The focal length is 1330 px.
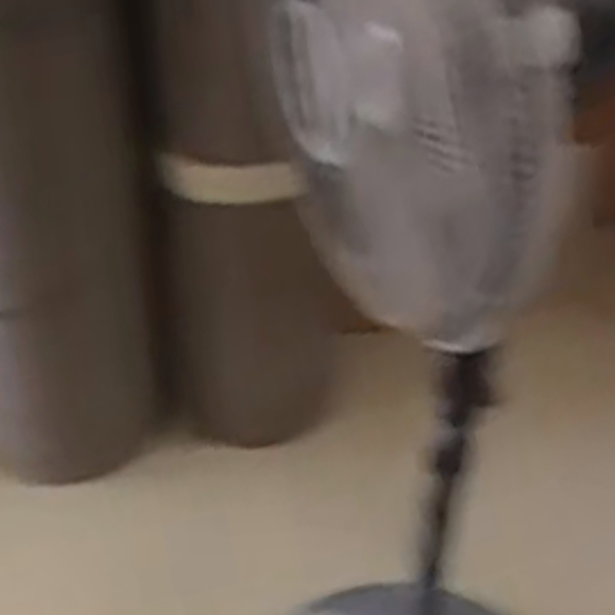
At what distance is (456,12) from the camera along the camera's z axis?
0.988 metres

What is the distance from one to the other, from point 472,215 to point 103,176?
33.32 inches

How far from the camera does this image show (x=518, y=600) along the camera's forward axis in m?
1.593

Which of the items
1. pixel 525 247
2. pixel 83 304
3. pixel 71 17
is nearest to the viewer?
pixel 525 247

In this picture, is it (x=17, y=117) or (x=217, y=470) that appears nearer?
(x=17, y=117)

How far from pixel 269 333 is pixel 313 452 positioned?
18.6 cm

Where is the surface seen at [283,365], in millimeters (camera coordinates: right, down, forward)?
(-36, 86, 1968)

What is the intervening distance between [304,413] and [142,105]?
62.3 cm

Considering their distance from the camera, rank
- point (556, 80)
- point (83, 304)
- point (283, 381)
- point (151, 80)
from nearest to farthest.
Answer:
point (556, 80)
point (151, 80)
point (83, 304)
point (283, 381)

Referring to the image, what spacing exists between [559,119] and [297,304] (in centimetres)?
114.9

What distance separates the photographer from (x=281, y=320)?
75.97 inches

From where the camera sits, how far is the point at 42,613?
179.7 cm

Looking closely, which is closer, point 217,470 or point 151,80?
point 151,80

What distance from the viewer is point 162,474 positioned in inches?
74.87

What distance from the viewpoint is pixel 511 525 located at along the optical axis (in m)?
1.645

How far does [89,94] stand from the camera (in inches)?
58.06

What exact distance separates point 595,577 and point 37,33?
91.2cm

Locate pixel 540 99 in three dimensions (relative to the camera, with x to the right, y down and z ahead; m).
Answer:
(0.134, -0.120, 0.773)

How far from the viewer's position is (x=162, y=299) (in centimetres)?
182.6

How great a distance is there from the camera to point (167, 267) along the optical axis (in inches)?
70.72

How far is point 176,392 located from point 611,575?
0.654 metres

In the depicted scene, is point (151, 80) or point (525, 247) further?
point (151, 80)

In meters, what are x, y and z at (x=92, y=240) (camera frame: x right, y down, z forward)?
(-0.275, -0.086, 1.679)
